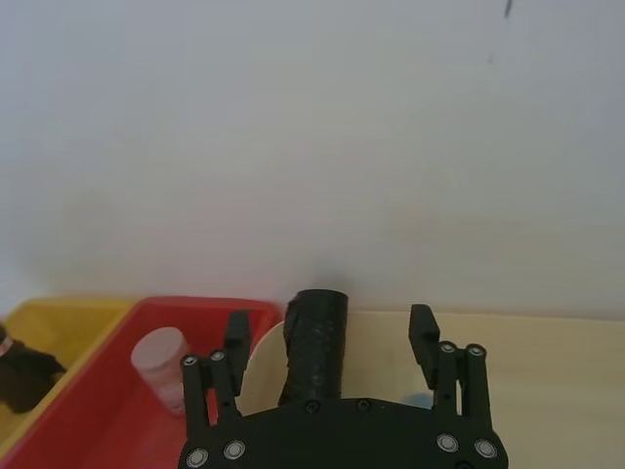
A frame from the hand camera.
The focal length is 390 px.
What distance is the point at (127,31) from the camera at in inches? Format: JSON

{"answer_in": 10.8}

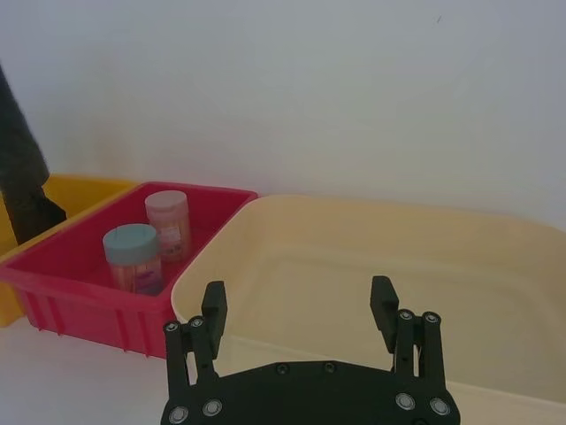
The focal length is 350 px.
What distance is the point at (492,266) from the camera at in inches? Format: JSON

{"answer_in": 15.4}

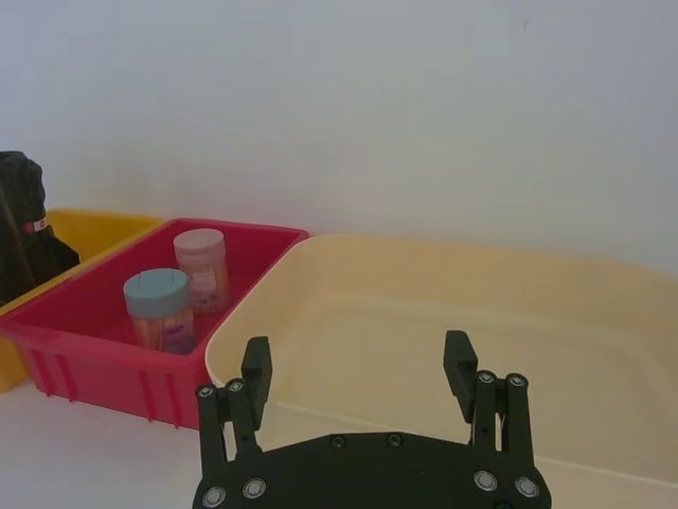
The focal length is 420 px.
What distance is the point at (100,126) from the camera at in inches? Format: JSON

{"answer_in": 19.8}

